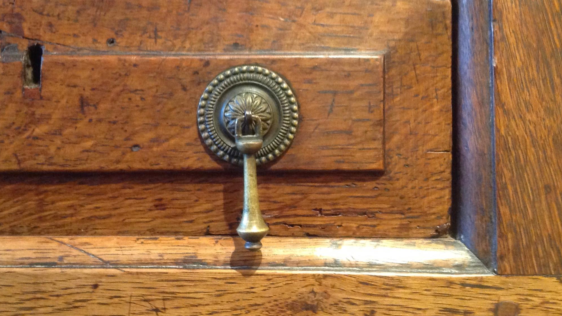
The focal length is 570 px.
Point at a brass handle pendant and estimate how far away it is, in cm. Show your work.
Position in the image: (248, 131)
Opposite edges: (245, 65), (252, 248)
Size in the image = √((252 - 245)² + (248 - 65)²) = 183 px
Physical size ≈ 7.8 cm
Depth = focal length × physical size / size in the image = 570 × 7.8 / 183 = 24.3 cm
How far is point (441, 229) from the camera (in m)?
0.246
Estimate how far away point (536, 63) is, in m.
0.231
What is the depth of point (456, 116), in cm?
24.8
